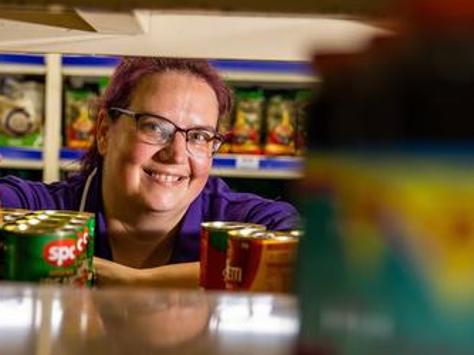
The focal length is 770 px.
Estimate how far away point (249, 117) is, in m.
3.475
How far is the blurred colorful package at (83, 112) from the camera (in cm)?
353.9
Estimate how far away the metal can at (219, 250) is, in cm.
130.0
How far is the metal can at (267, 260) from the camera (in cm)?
118.1
